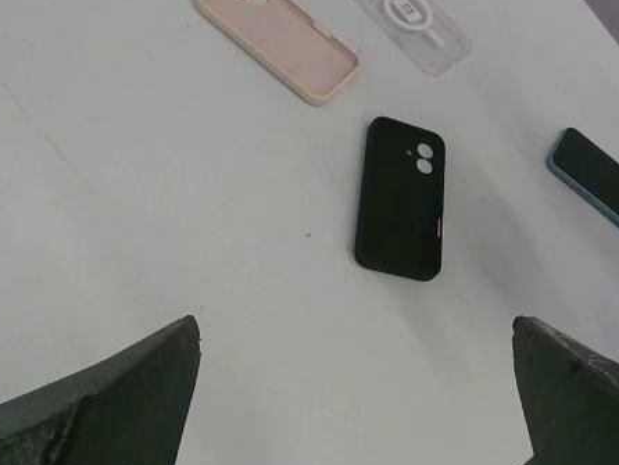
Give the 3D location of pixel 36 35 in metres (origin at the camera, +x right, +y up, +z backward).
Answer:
(-0.210, 0.152, -0.449)

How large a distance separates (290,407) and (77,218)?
200 millimetres

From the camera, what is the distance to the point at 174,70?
471 millimetres

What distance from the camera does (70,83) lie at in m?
0.439

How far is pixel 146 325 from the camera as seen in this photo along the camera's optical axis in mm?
378

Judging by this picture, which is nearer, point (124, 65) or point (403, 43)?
point (124, 65)

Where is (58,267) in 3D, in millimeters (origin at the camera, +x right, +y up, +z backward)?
(-167, -24, -379)

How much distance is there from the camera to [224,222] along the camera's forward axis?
425 millimetres

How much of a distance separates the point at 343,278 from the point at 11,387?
0.235 meters

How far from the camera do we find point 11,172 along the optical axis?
15.65 inches

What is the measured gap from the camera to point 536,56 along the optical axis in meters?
0.615

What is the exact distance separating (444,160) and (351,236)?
131mm

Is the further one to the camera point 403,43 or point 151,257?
point 403,43

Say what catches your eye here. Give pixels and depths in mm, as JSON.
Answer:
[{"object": "teal-rimmed phone", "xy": [598, 178], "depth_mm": 552}]

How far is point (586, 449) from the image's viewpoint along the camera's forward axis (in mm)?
93

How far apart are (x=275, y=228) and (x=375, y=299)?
0.321ft

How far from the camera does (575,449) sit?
98 millimetres

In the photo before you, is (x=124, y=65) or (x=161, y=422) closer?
(x=161, y=422)
